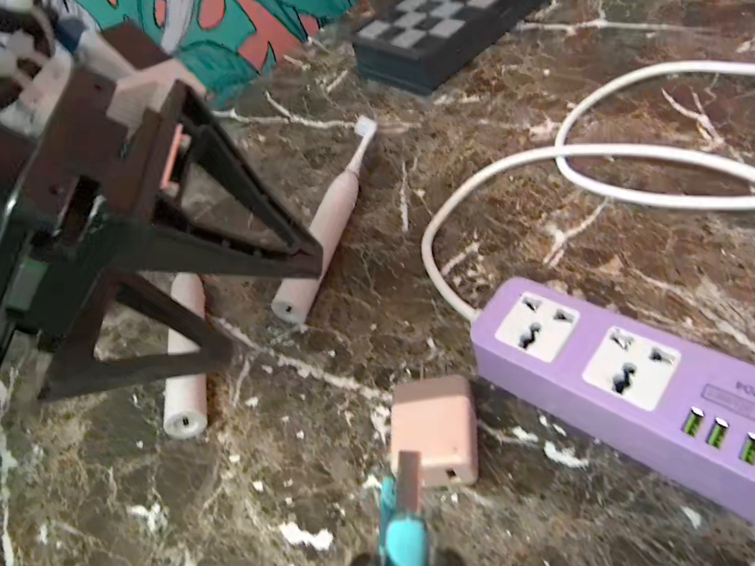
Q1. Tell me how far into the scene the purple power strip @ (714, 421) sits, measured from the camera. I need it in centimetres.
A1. 23.1 cm.

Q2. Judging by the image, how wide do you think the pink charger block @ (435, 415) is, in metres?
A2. 0.042 m.

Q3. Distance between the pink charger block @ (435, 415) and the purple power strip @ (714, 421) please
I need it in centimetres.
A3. 12.2 cm.

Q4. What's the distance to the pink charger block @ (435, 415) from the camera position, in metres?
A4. 0.274 m.

